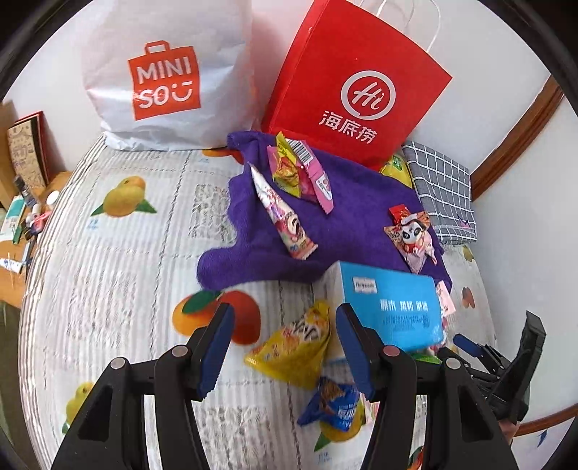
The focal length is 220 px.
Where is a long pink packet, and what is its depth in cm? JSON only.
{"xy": [282, 217], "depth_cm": 23.4}
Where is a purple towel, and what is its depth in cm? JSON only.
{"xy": [347, 217], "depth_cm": 31.6}
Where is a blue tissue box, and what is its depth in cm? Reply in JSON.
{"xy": [394, 307], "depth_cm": 19.0}
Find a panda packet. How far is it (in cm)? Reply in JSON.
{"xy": [412, 239], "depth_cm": 28.7}
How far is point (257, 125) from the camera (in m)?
0.32
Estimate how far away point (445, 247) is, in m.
0.41
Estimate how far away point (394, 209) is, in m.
0.35
